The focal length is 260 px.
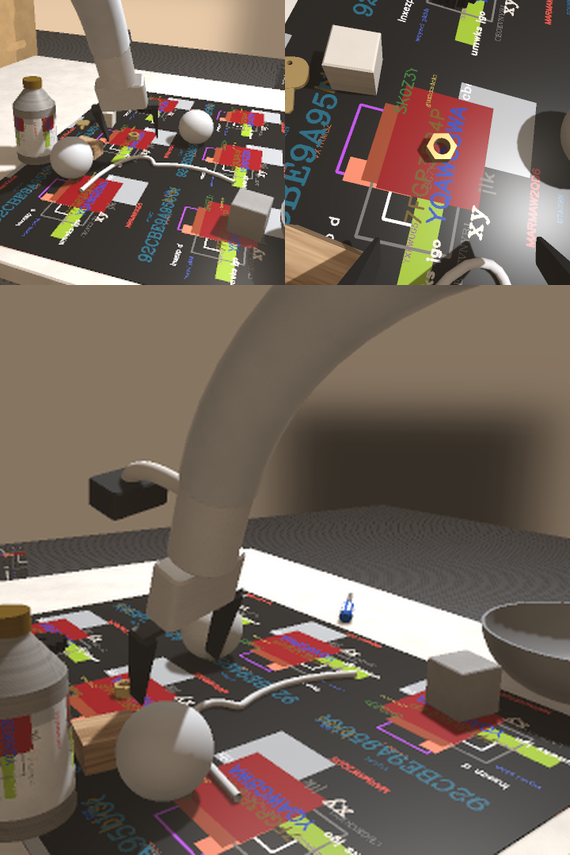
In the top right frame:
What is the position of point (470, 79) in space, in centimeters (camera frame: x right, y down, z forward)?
(3.7, -5.3, 22.0)

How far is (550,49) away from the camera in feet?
0.795

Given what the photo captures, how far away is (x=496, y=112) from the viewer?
0.699 feet

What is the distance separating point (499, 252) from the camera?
0.584ft

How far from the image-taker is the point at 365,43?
0.590ft

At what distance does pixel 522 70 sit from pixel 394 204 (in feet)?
0.525

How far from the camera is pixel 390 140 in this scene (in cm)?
19.5

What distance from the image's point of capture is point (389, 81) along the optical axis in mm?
210

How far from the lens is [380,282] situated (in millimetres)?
164

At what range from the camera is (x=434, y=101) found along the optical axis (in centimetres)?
20.9

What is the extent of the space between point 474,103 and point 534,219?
0.330 ft

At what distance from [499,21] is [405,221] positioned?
0.200m

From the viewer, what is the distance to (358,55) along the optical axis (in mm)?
176

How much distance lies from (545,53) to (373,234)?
0.215 metres

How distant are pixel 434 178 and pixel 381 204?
4.2 centimetres

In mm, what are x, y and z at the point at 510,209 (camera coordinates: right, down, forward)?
(61, 49, 189)

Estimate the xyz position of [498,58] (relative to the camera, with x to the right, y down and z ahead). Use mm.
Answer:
(64, -76, 231)
